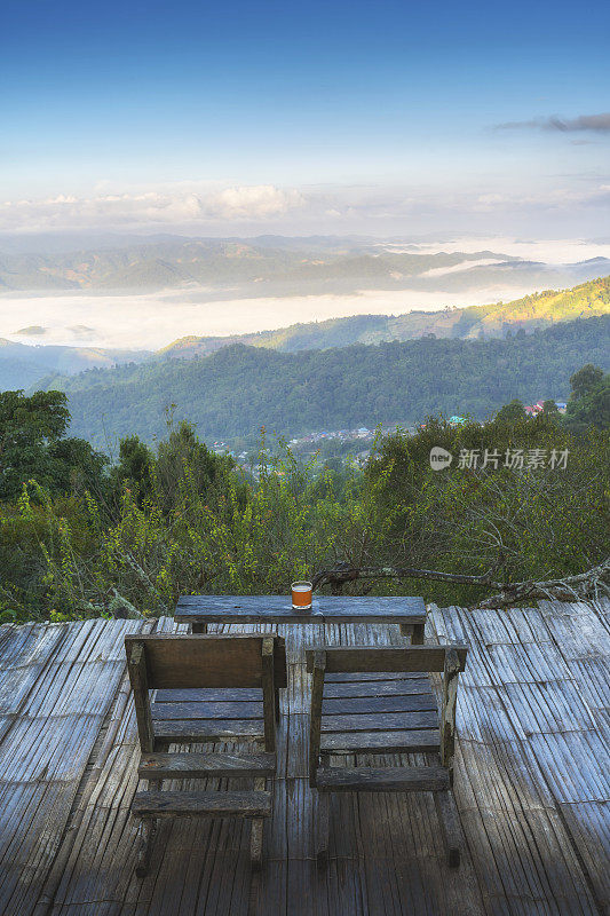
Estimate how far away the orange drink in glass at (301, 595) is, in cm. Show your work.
Endpoints: (303, 581), (303, 610)
Actual size ≈ 14.7 cm
Apparent size = 610 − 581 = 29 px
Focal length ≈ 570 px
Distance = focal length × actual size / apparent size = 570 × 14.7 / 29 = 288.9 cm
